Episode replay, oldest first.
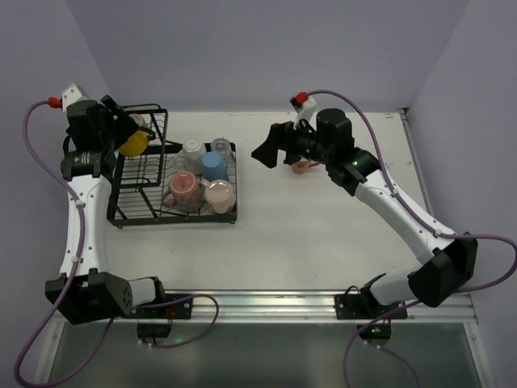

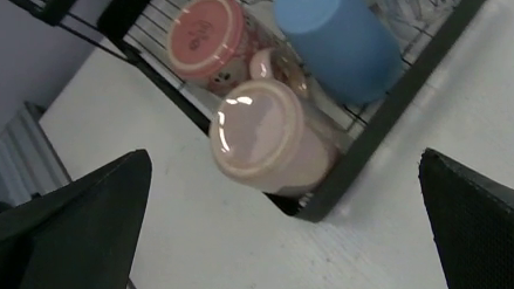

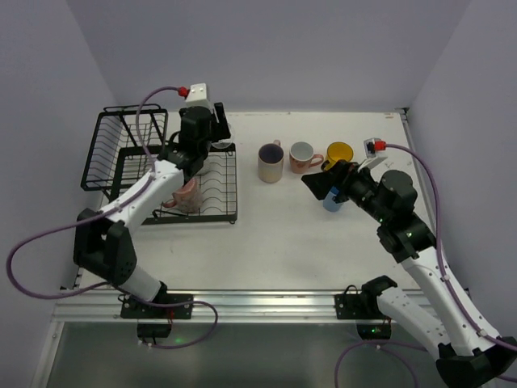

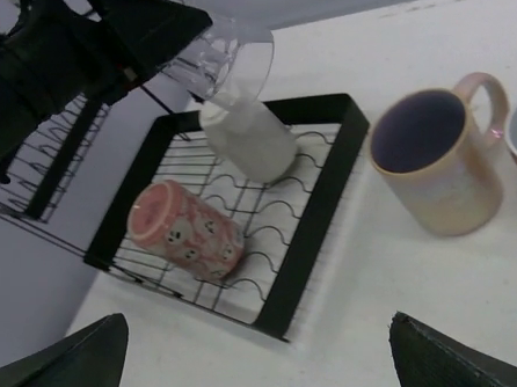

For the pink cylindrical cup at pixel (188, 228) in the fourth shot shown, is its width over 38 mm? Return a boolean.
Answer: true
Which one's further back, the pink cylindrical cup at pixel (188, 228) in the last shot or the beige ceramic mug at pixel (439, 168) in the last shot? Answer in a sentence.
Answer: The more distant is the pink cylindrical cup.
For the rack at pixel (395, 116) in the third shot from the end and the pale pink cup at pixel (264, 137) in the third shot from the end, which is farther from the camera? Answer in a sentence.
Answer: The rack is more distant.
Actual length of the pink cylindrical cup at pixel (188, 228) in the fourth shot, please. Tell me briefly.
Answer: Best guess, 143 mm.
